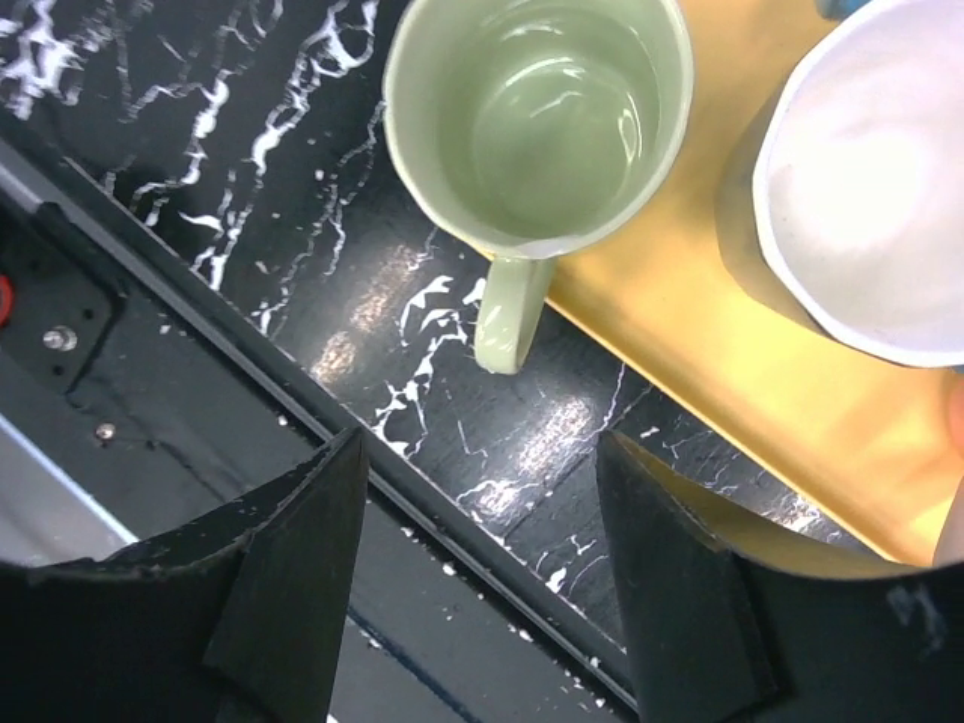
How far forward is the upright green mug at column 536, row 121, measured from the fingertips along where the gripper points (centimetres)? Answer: About 15.5 centimeters
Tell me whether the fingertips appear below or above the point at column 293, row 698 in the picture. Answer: Above
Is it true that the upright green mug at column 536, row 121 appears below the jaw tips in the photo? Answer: No
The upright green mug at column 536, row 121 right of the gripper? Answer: Yes
